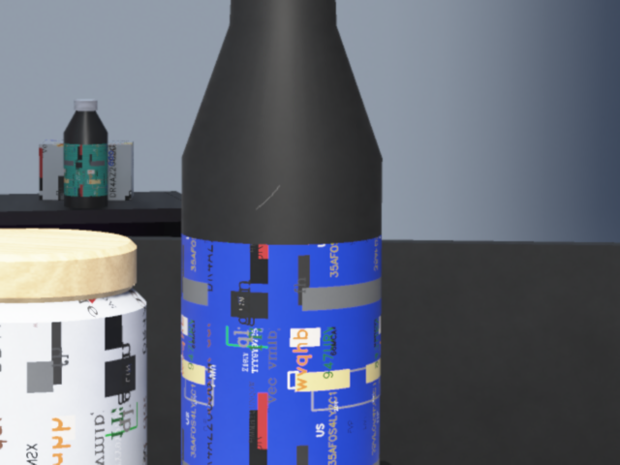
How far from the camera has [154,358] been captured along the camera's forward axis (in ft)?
5.807

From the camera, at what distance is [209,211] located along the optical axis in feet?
2.054

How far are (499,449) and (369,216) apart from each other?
1158mm

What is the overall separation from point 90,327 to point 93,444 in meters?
0.036

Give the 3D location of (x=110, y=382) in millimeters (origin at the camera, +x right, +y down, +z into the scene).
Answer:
(-61, 46, 663)

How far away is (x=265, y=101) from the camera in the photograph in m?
0.621

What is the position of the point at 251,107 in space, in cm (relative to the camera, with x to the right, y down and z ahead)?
(-1.7, -3.6, 62.2)

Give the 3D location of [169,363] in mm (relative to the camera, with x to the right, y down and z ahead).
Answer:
(-116, 108, 1770)

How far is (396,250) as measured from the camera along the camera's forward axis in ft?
5.750

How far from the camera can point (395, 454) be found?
5.813 ft

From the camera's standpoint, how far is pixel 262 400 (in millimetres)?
625

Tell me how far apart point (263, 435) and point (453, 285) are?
1136mm

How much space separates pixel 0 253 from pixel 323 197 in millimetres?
104

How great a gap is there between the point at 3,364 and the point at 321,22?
14.0 cm

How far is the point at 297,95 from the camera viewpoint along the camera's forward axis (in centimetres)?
62.2

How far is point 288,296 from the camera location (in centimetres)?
62.1

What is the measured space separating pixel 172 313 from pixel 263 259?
1151mm

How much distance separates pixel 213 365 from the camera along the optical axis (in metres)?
0.630
